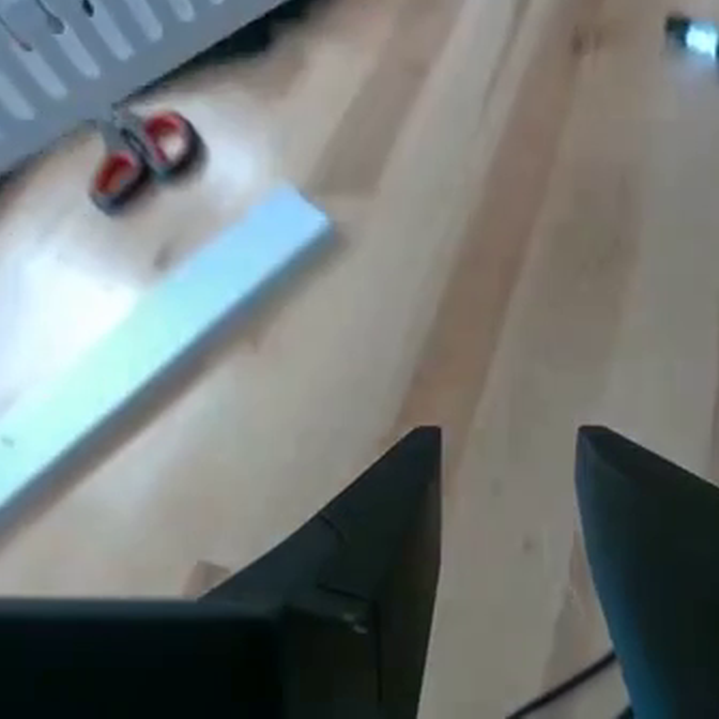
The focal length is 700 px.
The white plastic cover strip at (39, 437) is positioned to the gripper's left.
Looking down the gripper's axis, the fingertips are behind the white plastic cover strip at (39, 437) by 175 mm.
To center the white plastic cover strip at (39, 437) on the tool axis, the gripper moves 189 mm to the left and 89 mm down.
